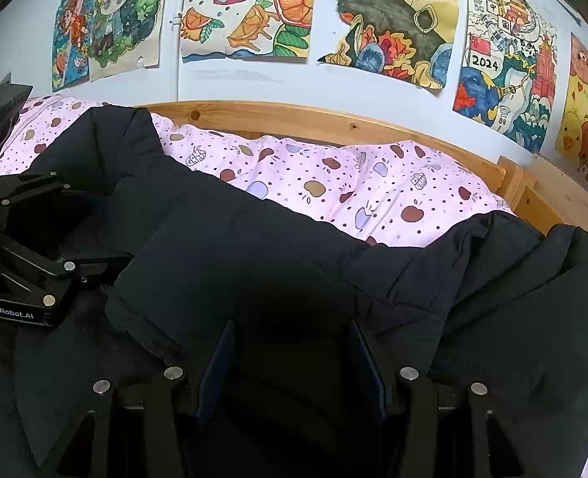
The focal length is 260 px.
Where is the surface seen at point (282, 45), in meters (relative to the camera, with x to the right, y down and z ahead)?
(-0.018, -0.351, 0.366)

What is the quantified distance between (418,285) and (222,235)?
0.363ft

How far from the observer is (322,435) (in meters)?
0.085

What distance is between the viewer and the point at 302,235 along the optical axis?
14.4cm

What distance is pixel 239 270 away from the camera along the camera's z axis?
129mm

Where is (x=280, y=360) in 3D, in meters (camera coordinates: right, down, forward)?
(-0.006, 0.057, 0.111)

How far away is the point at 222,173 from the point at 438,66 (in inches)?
16.96

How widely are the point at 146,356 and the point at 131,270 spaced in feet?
0.154

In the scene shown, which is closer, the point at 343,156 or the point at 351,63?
the point at 343,156

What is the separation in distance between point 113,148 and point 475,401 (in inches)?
11.17

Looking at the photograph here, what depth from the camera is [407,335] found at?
11.6 cm

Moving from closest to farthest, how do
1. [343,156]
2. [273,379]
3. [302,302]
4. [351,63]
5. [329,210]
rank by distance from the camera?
[273,379] → [302,302] → [329,210] → [343,156] → [351,63]

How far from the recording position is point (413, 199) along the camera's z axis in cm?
18.9

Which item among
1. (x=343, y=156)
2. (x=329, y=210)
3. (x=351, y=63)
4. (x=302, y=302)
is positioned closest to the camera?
(x=302, y=302)

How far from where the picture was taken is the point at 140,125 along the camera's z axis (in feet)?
0.643

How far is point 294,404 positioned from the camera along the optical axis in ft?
0.315

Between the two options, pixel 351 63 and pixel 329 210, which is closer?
pixel 329 210

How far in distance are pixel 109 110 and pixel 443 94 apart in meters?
0.514

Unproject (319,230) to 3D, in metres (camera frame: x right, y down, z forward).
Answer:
(0.015, -0.005, 0.149)

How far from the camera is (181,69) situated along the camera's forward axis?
0.408 metres

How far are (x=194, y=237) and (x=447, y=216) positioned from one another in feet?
0.583

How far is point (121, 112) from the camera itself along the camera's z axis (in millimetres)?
196

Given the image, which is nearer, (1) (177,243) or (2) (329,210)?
(1) (177,243)
